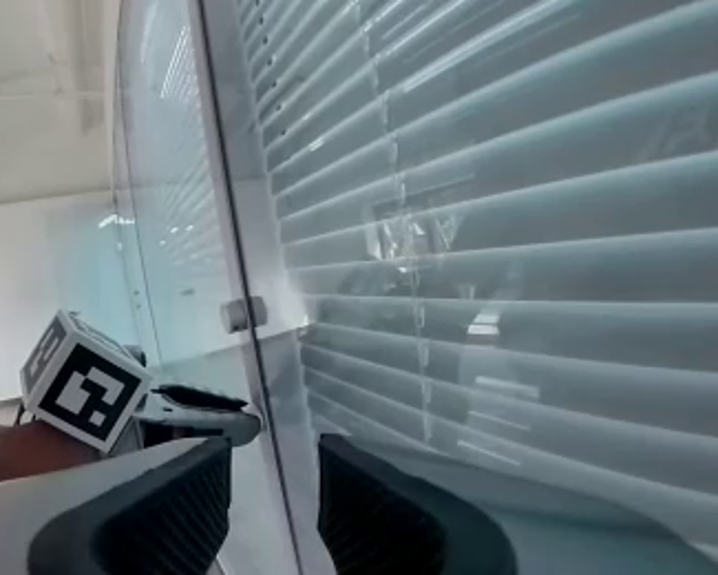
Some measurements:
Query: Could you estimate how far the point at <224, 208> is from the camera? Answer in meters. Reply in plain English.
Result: Looks like 0.296 m.
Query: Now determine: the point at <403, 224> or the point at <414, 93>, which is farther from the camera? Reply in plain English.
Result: The point at <403, 224> is further.
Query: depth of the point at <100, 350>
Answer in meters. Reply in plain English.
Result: Its depth is about 0.175 m.
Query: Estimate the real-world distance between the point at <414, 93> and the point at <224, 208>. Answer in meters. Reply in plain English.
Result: Somewhere around 0.212 m.
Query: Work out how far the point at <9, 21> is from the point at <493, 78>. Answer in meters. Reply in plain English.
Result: Straight line: 3.577 m.
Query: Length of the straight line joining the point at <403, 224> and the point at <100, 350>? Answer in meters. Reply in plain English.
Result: I'd say 0.207 m.
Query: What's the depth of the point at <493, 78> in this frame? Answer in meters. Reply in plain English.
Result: I'd say 0.125 m.
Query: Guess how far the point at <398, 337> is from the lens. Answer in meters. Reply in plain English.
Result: Looks like 0.201 m.
